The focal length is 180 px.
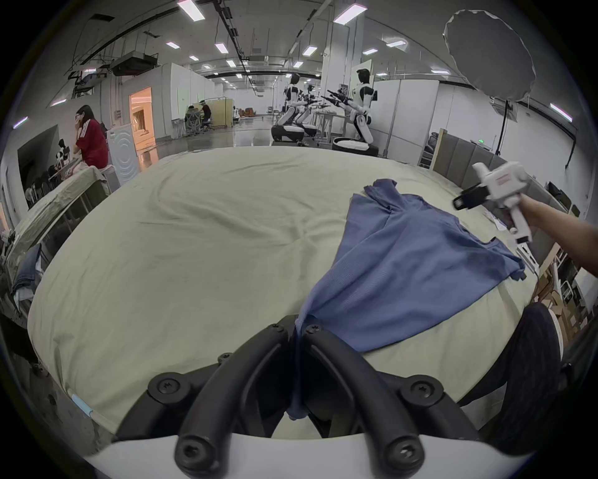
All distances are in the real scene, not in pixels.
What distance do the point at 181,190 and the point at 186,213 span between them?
0.152m

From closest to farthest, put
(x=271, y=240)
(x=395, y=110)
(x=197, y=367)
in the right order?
(x=197, y=367) → (x=271, y=240) → (x=395, y=110)

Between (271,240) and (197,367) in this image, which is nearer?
(197,367)

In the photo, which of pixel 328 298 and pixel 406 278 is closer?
pixel 328 298

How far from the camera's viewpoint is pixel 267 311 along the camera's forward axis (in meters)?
0.195

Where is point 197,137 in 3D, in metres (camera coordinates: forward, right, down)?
(4.537, -3.321, -3.345)

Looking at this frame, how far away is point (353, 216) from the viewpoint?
36.8 centimetres

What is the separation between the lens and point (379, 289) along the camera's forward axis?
0.595 feet

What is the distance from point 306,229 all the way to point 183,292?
0.227 m

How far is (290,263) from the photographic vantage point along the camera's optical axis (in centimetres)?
25.6

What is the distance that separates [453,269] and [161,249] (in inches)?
19.30

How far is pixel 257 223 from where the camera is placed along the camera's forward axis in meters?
0.325

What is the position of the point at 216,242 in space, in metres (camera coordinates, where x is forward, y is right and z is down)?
(0.276, -0.138, 0.003)

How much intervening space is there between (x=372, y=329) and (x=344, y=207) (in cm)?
30.2

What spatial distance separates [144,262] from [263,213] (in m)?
0.244

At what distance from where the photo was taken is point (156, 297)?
182 mm

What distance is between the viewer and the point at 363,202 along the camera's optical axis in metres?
0.423

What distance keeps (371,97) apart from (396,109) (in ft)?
4.068

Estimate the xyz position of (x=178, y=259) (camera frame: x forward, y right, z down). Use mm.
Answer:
(238, -192, 30)

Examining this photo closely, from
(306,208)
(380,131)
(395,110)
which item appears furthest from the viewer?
(380,131)

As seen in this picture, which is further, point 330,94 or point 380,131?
point 380,131

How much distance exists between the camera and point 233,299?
201mm

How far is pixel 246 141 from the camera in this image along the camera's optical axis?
3.738 meters
